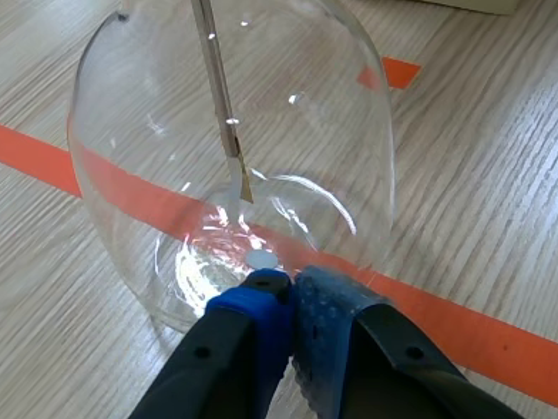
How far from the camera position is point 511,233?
0.197m

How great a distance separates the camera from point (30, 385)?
18.0 centimetres

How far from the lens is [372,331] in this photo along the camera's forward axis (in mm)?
98

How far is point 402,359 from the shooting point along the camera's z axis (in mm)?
91

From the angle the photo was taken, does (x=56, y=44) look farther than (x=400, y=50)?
Yes

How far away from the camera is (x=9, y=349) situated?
0.629 feet

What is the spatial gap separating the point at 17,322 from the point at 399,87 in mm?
187

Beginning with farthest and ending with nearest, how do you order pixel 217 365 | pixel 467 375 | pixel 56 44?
pixel 56 44
pixel 467 375
pixel 217 365

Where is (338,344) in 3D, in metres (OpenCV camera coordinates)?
(0.011, 0.026, 0.106)

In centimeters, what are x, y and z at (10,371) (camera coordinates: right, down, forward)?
(-9.4, 5.6, 18.5)

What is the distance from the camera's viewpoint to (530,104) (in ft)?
0.785

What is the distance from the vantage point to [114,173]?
14.1cm

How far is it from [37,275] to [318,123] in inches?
5.28

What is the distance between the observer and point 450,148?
22.8 cm

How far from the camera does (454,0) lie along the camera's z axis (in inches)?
11.43

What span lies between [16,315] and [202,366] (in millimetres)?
143

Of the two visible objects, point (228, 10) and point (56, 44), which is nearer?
point (228, 10)

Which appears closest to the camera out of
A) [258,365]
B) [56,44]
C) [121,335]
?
[258,365]

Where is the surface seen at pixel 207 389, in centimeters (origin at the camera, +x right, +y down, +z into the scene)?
(-1.1, 2.7, 8.1)

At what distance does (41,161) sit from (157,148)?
15.0 centimetres

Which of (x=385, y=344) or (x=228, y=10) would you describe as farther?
(x=228, y=10)

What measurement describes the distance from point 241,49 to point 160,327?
0.103 meters

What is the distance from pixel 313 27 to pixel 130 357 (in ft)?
0.388
